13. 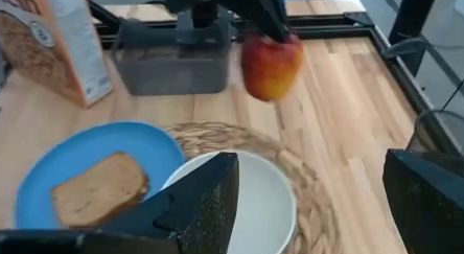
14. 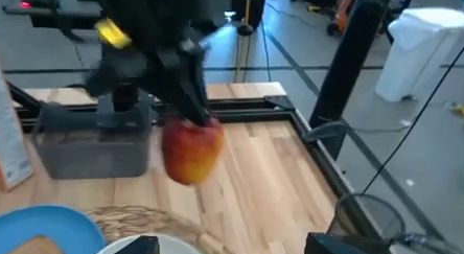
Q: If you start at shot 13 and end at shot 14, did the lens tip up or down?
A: Up
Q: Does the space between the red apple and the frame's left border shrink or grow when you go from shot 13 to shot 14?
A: Shrink
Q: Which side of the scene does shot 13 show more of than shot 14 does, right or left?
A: Left
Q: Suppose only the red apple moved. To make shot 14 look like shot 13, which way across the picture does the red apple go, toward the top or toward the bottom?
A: Toward the top
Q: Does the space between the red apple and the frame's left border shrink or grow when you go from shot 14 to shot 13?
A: Grow
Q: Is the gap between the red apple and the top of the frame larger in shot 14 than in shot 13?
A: Yes
